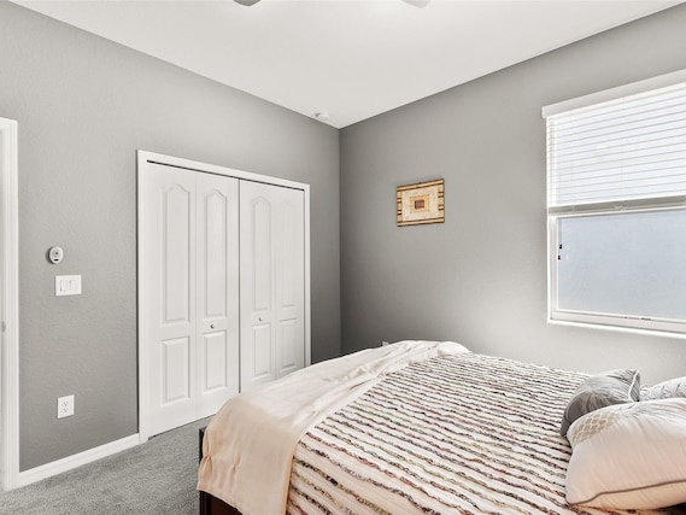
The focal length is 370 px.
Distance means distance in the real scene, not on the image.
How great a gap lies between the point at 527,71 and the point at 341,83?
145 centimetres

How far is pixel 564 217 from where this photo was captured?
2.66m

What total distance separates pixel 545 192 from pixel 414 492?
2379mm

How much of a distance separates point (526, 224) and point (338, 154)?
2.24 m

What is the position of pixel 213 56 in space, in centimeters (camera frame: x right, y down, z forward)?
(-94, -147, 274)

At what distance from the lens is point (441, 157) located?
10.9 ft

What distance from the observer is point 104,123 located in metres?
2.54

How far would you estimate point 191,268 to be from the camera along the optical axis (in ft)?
9.68

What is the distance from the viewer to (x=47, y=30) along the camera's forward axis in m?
2.32

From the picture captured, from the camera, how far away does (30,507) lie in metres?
1.98

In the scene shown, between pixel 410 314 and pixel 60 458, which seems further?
pixel 410 314

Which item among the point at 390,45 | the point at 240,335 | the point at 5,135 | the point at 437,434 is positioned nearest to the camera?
the point at 437,434

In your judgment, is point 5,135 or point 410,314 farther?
point 410,314

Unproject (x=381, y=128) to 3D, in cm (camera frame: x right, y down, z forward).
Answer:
(40, -132, 381)

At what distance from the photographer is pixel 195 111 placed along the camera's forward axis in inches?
119

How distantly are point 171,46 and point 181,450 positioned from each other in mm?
2776

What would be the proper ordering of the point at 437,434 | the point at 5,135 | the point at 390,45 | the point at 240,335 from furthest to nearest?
the point at 240,335
the point at 390,45
the point at 5,135
the point at 437,434

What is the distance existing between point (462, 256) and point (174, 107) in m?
2.60

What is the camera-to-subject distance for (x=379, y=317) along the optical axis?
386 cm

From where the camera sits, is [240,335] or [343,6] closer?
[343,6]

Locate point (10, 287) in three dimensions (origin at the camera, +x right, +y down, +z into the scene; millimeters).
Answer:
(-1879, 170, 2144)

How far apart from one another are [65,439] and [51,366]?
481mm

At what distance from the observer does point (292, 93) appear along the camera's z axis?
3.35 m
